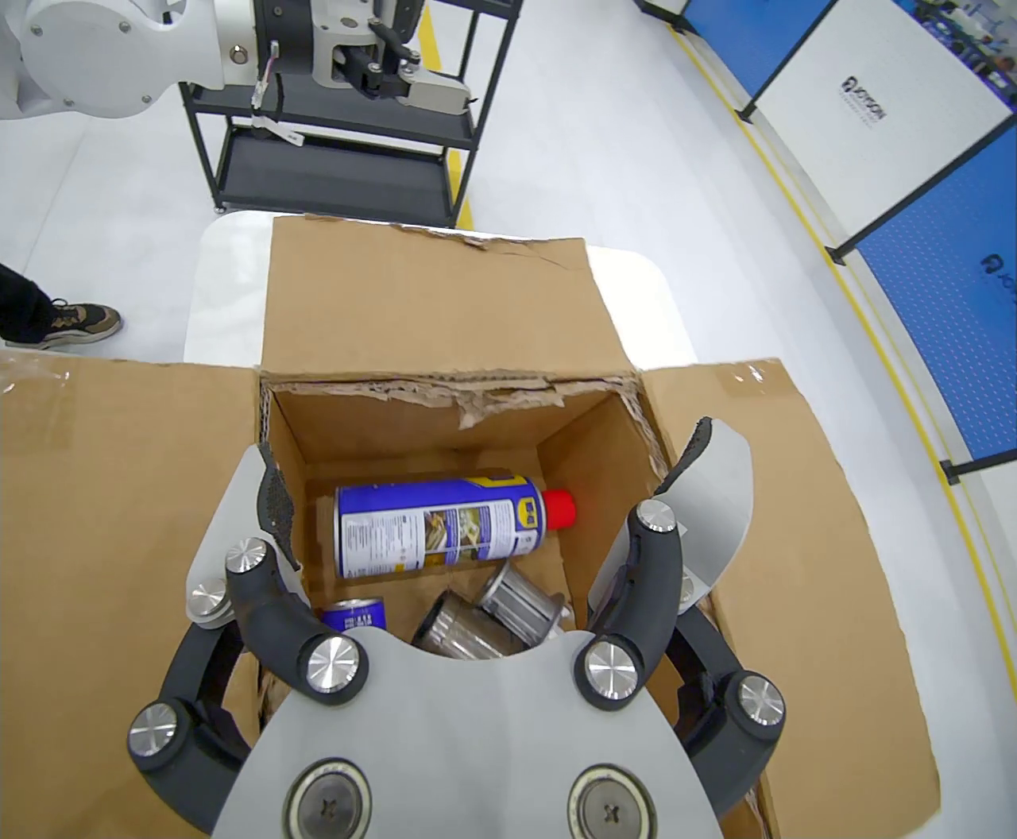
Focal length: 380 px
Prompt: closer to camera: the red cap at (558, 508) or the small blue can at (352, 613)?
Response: the small blue can

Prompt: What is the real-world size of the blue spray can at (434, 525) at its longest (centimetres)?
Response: around 18.8 cm

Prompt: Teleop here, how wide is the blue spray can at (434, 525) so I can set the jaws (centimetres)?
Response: around 6.3 cm

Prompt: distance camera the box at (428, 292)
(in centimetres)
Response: around 24.2 cm

